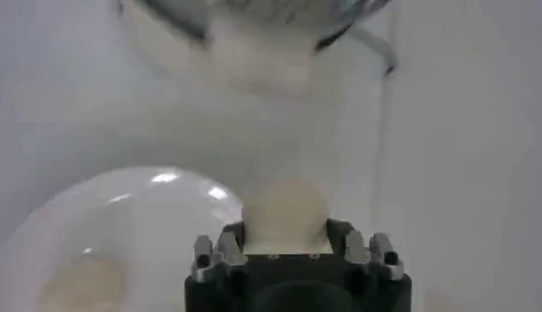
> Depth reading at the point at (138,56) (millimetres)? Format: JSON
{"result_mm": 317}
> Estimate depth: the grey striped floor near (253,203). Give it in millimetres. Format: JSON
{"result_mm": null}
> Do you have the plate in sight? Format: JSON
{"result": true}
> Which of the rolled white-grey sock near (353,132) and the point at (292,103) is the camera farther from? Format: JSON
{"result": null}
